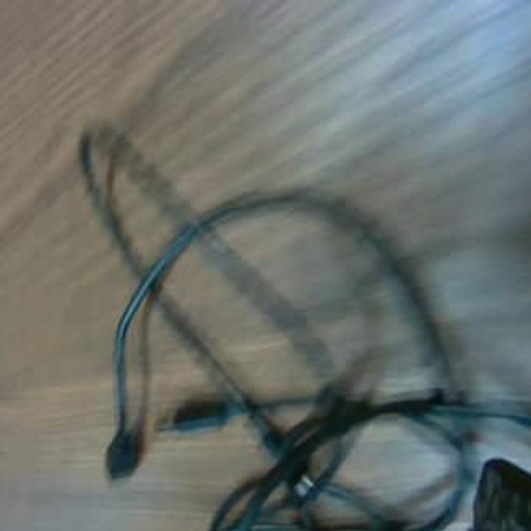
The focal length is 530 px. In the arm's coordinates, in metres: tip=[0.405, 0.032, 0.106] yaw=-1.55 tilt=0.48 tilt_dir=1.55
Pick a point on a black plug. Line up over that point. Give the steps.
Black plug: at (124, 447)
Spot straight below the gripper: (386, 275)
Offset right in the image: about -0.134 m
Offset up in the image: about -0.131 m
Image right, in the arm's axes = (cos(yaw), sin(yaw)) = (cos(-1.55), sin(-1.55)) = (0.021, -1.000)
Image up, in the arm's axes = (-sin(yaw), cos(yaw)) = (1.000, 0.021)
Move = offset right * image right + offset up * image up = -0.134 * (0.021, -1.000) + (-0.131) * (1.000, 0.021) = (-0.134, 0.131) m
New position = tip + move = (0.405, 0.032) + (-0.134, 0.131) = (0.271, 0.163) m
Length of the move = sqrt((-0.134)^2 + 0.131^2) = 0.187 m
Already lined up (within 0.02 m)? 0.187 >= 0.02, so no
